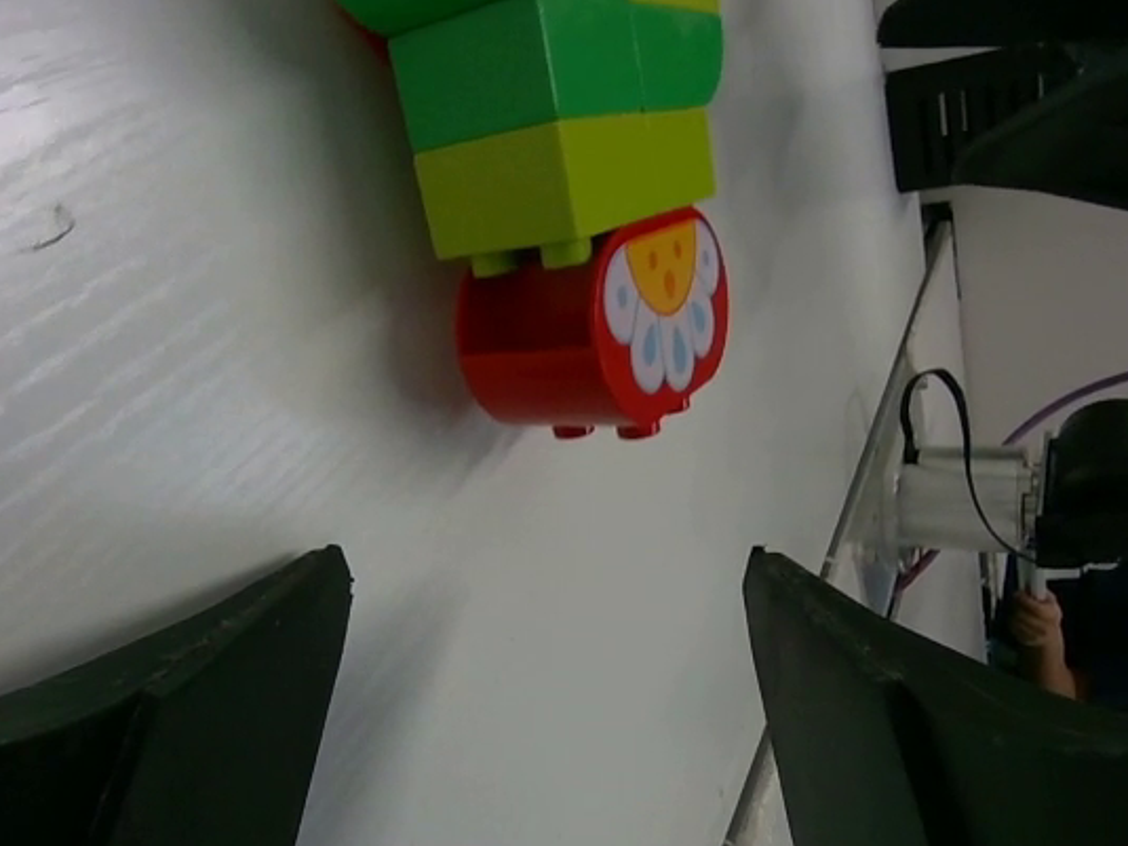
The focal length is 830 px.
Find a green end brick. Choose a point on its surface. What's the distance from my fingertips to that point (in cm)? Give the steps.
Where the fingertips would meet: at (539, 572), depth ≈ 14.9 cm
Green end brick: at (679, 45), depth ≈ 16.9 cm
Ahead = object depth − fingertip depth = 16.9 − 14.9 = 2.0 cm
Right of the fingertips ≈ 2.8 cm
Down from the fingertips ≈ -10.5 cm
Distance = √(ahead² + right² + down²) = √(2.0² + 2.8² + (-10.5)²) = 11.0 cm
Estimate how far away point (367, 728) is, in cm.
16.1
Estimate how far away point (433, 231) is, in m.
0.15
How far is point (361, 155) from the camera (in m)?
0.16
